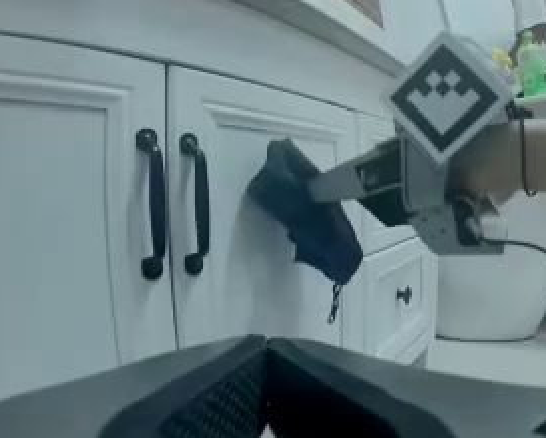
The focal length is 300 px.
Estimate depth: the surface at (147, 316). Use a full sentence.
The distance between the lens and the surface at (147, 316) is 24.4 cm.
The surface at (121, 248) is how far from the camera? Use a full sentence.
Along the camera's viewing axis, the surface at (121, 248) is 22.9 cm out.
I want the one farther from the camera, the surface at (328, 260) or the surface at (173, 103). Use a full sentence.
Between the surface at (328, 260) and the surface at (173, 103), the one lying at greater depth is the surface at (328, 260).
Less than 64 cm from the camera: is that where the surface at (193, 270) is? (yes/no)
yes
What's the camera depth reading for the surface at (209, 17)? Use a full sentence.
From where the picture was taken, the surface at (209, 17) is about 26.7 cm away.
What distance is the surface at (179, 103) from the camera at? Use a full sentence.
The distance from the camera to the surface at (179, 103) is 25.5 cm.
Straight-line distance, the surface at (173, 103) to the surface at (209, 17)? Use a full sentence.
The vector from the surface at (173, 103) to the surface at (209, 17) has a length of 10.8 cm.
